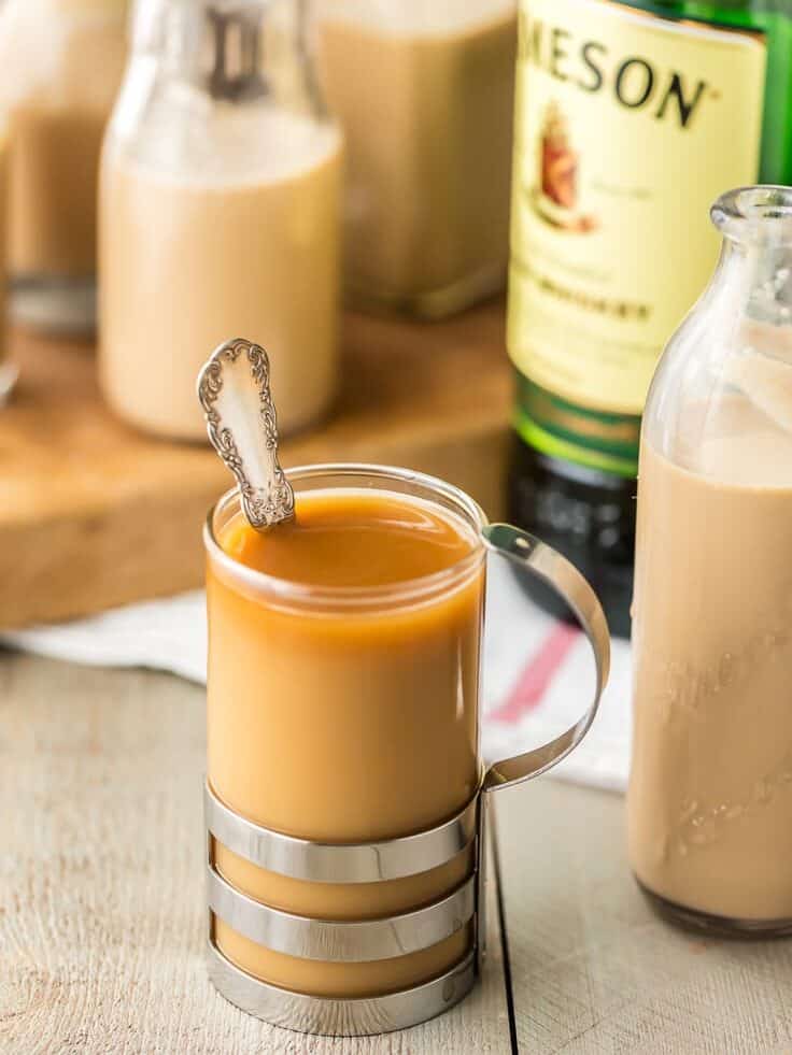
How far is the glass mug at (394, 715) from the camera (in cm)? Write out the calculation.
Edges: (405, 467), (405, 1030)
Physical size ≈ 13.3 cm
Size in pixels = 1030 − 467 = 563 px
Focal length ≈ 2970 px
Depth = focal length × physical size / size in pixels = 2970 × 13.3 / 563 = 70.2 cm
